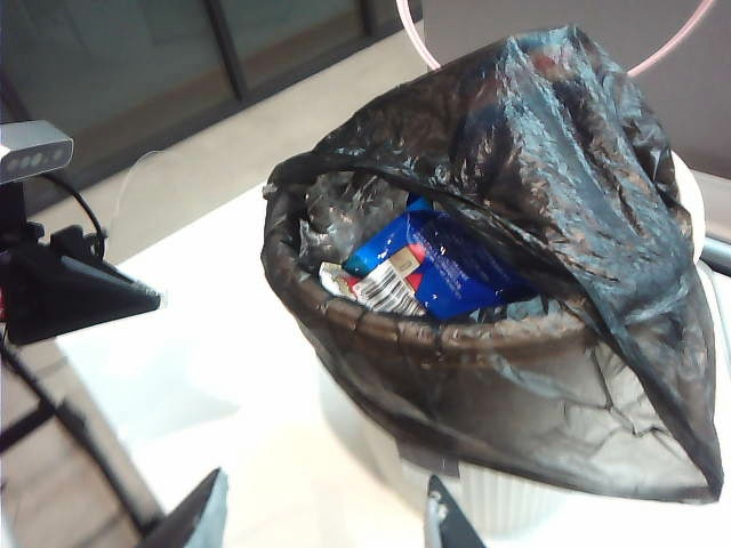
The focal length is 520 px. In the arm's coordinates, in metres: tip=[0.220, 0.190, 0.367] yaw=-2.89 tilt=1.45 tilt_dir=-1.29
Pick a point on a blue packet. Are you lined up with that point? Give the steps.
Blue packet: at (455, 276)
Going straight down, the gripper lands: below the picture
Gap right in the picture ≈ 0.033 m
Gap up in the picture ≈ 0.166 m
Picture right, in the arm's axes = (cos(yaw), sin(yaw)) = (cos(-2.89), sin(-2.89)) = (-0.969, -0.249)
Picture up, in the arm's axes = (-sin(yaw), cos(yaw)) = (0.249, -0.969)
Move = gap right · picture right + gap up · picture up = 0.033 · (-0.969, -0.249) + 0.166 · (0.249, -0.969) = (0.009, -0.169) m
New position = tip + move = (0.220, 0.190) + (0.009, -0.169) = (0.229, 0.021) m
Distance to move = √(0.009² + (-0.169)²) = 0.169 m
Lined up (within 0.02 m)? 0.169 ≥ 0.02, so no
